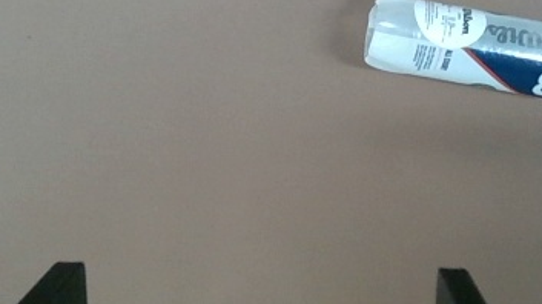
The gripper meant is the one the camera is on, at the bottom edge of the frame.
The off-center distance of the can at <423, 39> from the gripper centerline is 0.125 metres right.
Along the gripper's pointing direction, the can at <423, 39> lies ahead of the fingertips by 0.398 metres.
